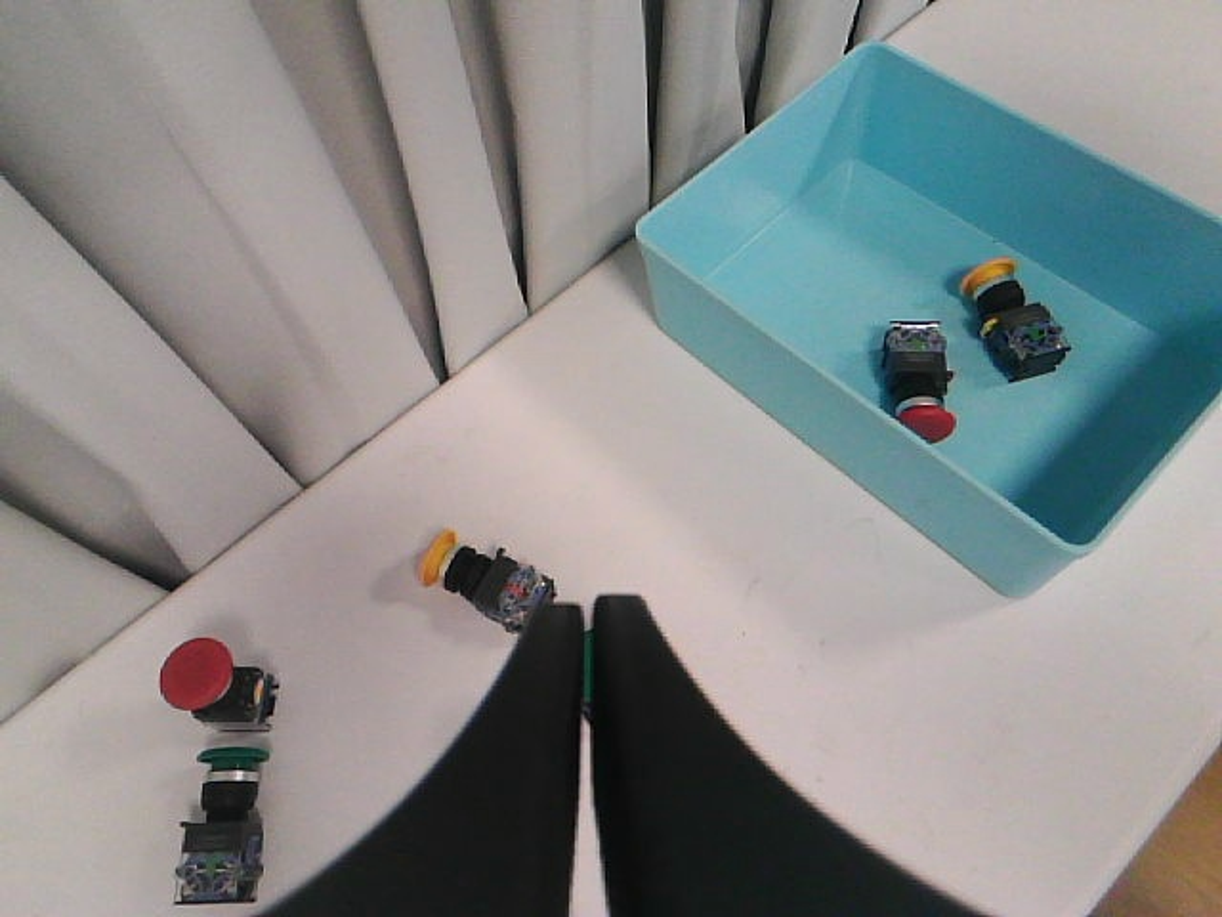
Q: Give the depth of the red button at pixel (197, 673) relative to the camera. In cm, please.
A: Roughly 49.4 centimetres
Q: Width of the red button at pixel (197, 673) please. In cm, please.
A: Roughly 3.7 centimetres
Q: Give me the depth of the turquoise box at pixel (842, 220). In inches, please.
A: Roughly 27.5 inches
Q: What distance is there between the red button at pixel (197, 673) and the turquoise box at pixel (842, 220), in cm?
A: Roughly 52.0 centimetres
